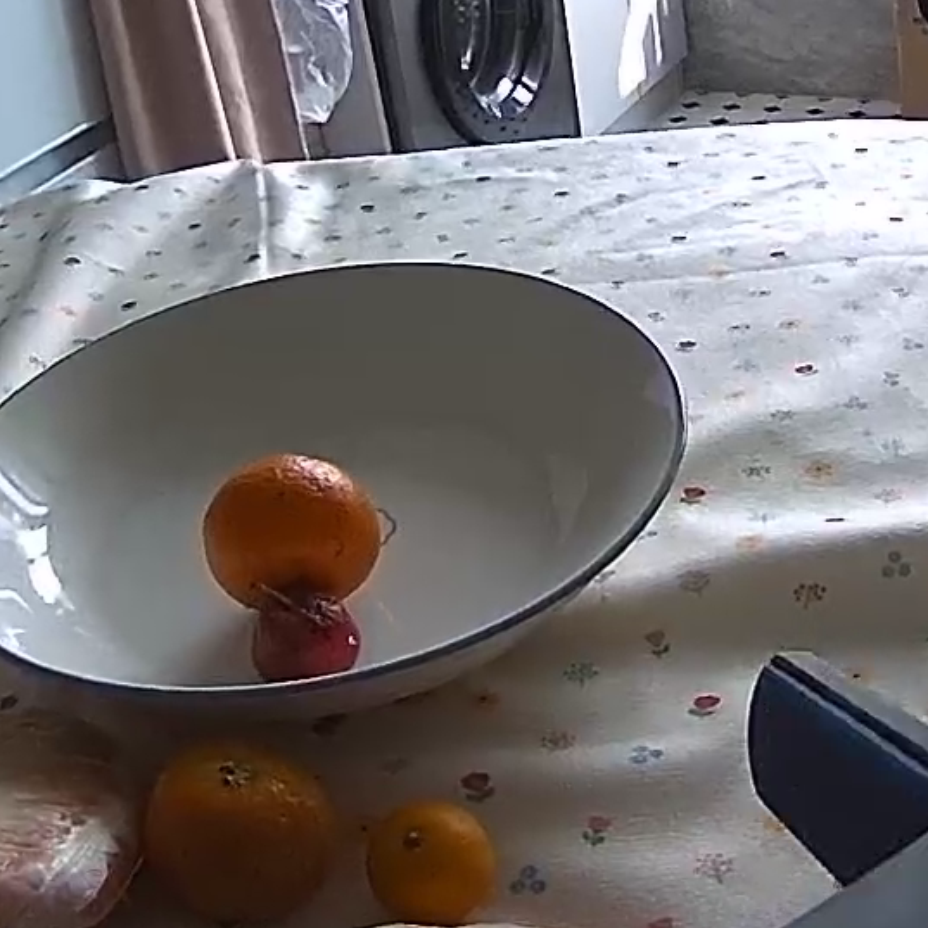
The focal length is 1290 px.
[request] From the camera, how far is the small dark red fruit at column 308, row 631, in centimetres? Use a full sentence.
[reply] The distance from the camera to the small dark red fruit at column 308, row 631 is 29.6 centimetres.
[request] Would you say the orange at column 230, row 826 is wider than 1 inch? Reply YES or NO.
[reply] YES.
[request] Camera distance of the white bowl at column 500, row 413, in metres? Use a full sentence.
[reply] The white bowl at column 500, row 413 is at a depth of 0.383 metres.
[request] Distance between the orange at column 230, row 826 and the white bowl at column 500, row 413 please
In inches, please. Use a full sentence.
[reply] The direct distance between the orange at column 230, row 826 and the white bowl at column 500, row 413 works out to 6.9 inches.
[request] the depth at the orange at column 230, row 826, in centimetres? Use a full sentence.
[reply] The camera is separated from the orange at column 230, row 826 by 24.1 centimetres.
